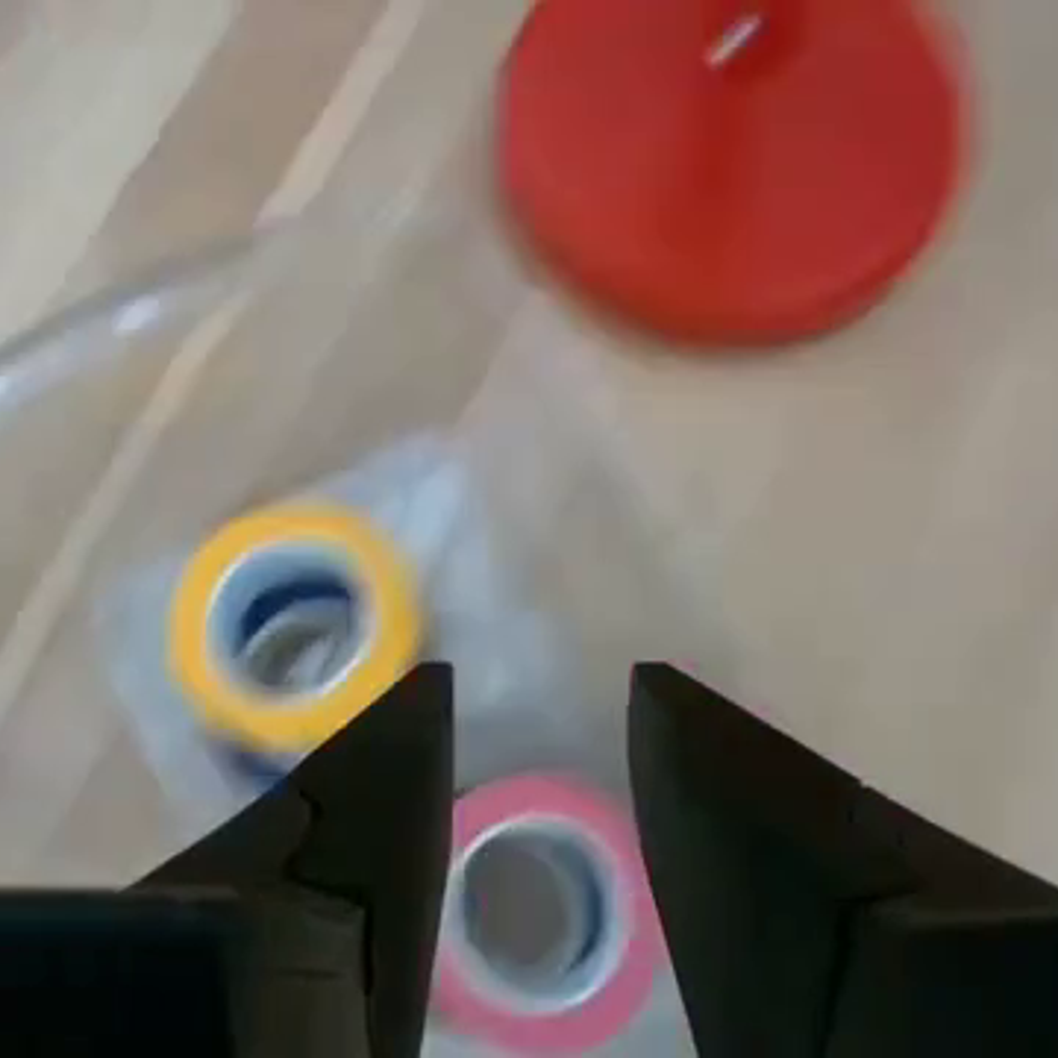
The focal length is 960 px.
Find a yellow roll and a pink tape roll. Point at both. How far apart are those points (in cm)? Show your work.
Yellow roll: at (274, 721), depth ~ 23.2 cm
Pink tape roll: at (542, 809), depth ~ 23.1 cm
Difference across the image ~ 6.8 cm
Depth difference = 23.2 - 23.1 = 0.1 cm
Straight-line distance = sqrt(difference across the image**2 + depth difference**2) = sqrt(6.8**2 + 0.1**2) = 6.8 cm
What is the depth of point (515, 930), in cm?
26.6
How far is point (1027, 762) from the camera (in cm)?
27.6
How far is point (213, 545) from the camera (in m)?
0.24
